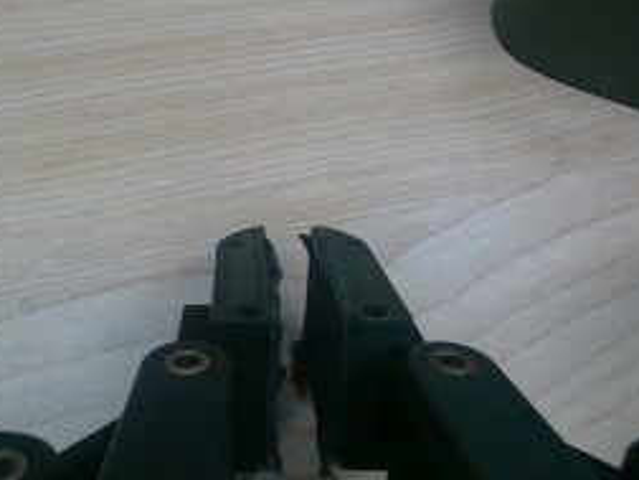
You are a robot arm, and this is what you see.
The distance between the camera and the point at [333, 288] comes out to 0.083 m.
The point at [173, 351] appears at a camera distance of 0.069 m.
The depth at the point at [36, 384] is 0.098 m.
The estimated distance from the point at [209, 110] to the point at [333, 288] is 0.077 m.
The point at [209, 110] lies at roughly 0.140 m from the camera.
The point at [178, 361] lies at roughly 0.070 m from the camera.
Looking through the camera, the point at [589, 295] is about 0.125 m away.
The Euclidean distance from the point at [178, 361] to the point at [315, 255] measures 0.032 m.
